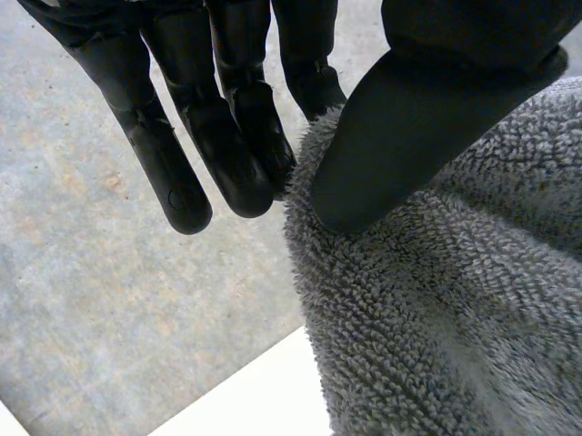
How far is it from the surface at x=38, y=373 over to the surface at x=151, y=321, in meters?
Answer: 0.188 meters
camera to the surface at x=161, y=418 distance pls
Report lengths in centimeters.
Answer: 63.3 centimeters
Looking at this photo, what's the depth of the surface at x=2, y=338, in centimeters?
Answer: 56.1 centimeters
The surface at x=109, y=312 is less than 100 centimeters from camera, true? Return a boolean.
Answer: true
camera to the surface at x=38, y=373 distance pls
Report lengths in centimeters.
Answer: 57.7 centimeters
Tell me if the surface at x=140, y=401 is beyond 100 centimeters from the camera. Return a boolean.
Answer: false
